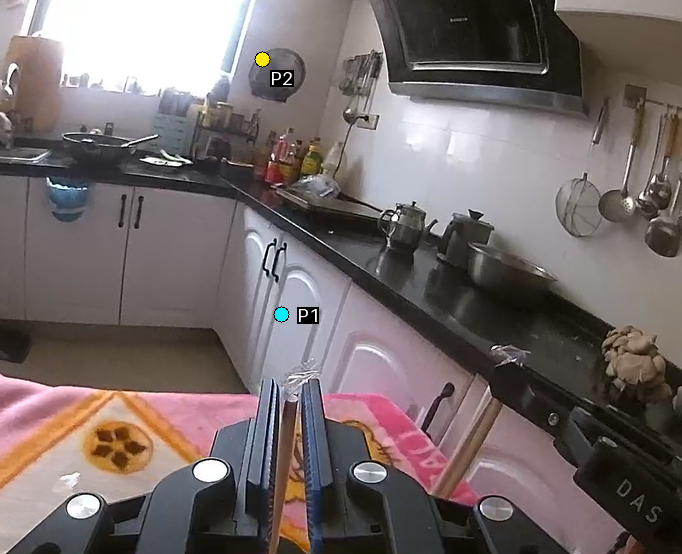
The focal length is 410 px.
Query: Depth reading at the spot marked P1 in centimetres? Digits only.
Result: 121
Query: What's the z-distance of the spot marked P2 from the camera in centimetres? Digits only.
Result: 185
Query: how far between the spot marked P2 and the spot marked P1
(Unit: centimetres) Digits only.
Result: 141
